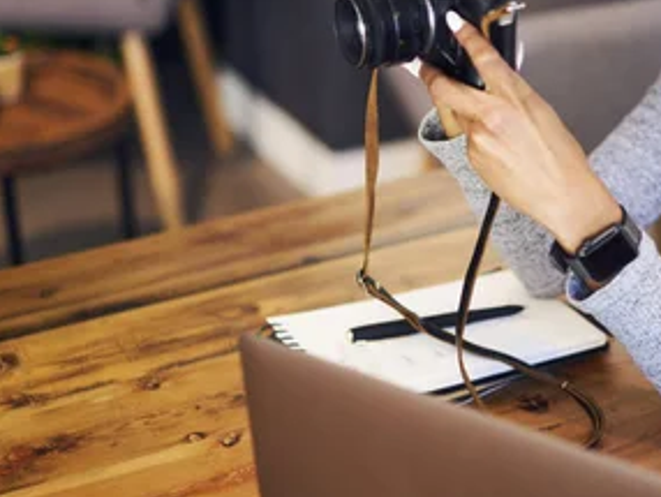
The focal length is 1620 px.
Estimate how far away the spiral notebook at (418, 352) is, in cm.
137.0
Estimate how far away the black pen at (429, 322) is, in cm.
137.6
